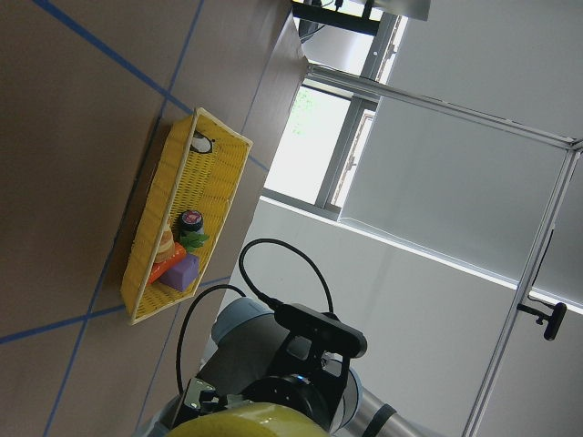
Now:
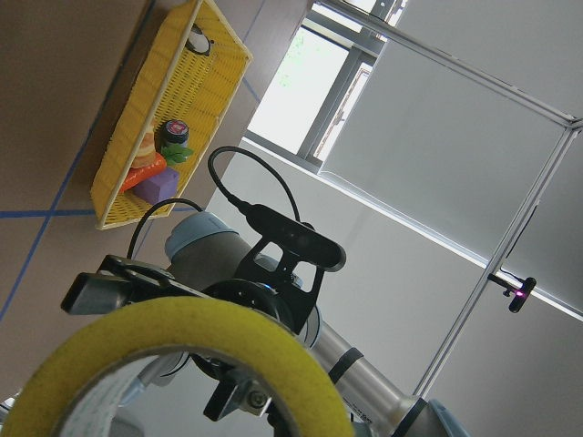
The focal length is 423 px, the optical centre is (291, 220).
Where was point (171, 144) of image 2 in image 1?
[188, 232]
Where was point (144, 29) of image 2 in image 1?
[152, 145]
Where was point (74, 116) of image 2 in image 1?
[99, 232]
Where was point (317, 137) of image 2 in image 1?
[332, 184]
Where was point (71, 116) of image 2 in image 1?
[97, 232]
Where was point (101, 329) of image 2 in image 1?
out of view
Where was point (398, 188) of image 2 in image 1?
[419, 224]
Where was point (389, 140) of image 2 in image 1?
[402, 178]
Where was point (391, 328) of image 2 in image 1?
[435, 366]
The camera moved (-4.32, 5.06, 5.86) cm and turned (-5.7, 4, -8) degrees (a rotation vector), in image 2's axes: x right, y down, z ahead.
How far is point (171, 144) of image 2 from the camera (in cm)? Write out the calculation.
Same point in image 1: (188, 232)
Lens distortion: small
Without the rotation = (188, 232) rotated by (5.7, -4, 8) degrees = (158, 173)
Shift in y = 173 - 144 = 29 px
Pixels from centre = 173 - 220 = -47 px
Depth = (focal length × move down - pixels from centre × move ahead) / shift = (423 × 5.06 - (-47) × 5.86) / 29 = (2140.38 - (-275.42)) / 29 = 2415.8 / 29 = 83.3 cm
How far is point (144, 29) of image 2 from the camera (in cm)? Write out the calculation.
Same point in image 1: (152, 145)
Lens distortion: small
Without the rotation = (152, 145) rotated by (5.7, -4, 8) degrees = (130, 76)
Shift in y = 76 - 29 = 47 px
Pixels from centre = 76 - 220 = -144 px
Depth = (focal length × move down - pixels from centre × move ahead) / shift = (423 × 5.06 - (-144) × 5.86) / 47 = (2140.38 - (-843.84)) / 47 = 2984.22 / 47 = 63.5 cm
